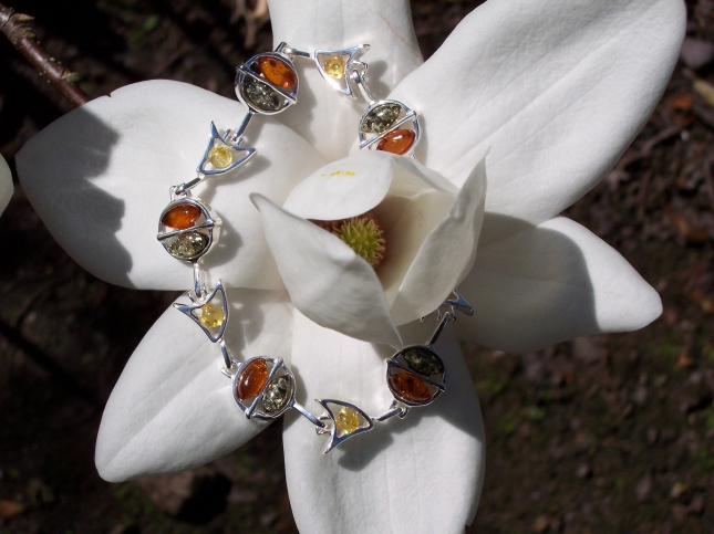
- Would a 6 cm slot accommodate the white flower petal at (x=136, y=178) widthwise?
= Yep
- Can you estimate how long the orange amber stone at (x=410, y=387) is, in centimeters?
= 1.1
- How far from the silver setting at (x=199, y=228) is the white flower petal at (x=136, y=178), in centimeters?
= 2.3
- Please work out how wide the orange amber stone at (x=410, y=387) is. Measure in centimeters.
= 0.6
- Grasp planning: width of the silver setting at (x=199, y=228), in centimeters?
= 1.4
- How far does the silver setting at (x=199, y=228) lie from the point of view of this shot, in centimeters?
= 20.2
